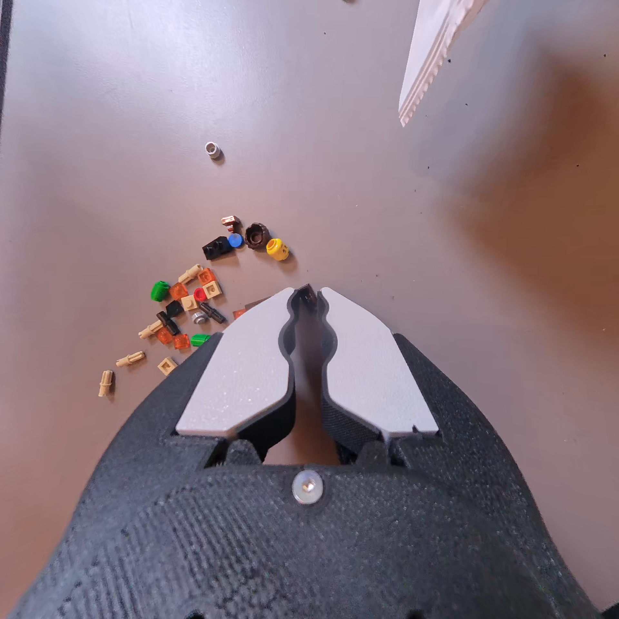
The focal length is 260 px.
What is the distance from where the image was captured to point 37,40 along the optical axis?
151 mm

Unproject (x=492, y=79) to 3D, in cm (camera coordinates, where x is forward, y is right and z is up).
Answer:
(12.7, 9.0, 11.3)

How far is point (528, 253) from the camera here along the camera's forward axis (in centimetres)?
13.3

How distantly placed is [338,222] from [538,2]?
13.5 cm

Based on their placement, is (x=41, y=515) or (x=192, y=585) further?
(x=41, y=515)

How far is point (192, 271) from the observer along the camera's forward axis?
0.487 feet

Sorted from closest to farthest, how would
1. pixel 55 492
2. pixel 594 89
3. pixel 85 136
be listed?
pixel 594 89
pixel 85 136
pixel 55 492

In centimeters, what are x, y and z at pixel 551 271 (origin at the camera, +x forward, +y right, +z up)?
(13.2, 12.3, 1.9)

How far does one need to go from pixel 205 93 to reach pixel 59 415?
222 millimetres

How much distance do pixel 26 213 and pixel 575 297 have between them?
12.55 inches

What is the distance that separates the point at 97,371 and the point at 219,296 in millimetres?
97

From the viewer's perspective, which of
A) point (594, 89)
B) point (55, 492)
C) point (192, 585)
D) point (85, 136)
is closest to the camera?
point (192, 585)

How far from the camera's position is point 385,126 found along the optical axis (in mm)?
135

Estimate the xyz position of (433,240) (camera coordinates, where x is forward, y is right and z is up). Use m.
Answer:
(0.138, 0.066, 0.037)

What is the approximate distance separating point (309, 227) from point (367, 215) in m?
0.03

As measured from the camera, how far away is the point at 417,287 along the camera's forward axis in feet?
0.46

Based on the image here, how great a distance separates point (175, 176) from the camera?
0.492ft

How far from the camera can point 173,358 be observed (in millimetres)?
161

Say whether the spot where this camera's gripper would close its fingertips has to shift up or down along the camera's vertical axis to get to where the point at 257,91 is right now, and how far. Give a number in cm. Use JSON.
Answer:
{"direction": "up", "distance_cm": 10.9}

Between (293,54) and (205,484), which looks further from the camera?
(293,54)

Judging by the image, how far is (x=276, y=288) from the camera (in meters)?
0.15

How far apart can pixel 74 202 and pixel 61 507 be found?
206mm

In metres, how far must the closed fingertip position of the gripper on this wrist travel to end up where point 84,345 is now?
0.15

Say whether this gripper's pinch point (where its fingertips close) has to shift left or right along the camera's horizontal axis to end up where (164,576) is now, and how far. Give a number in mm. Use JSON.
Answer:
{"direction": "left", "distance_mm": 22}

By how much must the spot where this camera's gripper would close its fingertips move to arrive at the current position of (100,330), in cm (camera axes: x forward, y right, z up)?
(2.0, -13.2, -2.3)

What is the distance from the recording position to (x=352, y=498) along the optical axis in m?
0.05

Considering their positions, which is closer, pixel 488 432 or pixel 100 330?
pixel 488 432
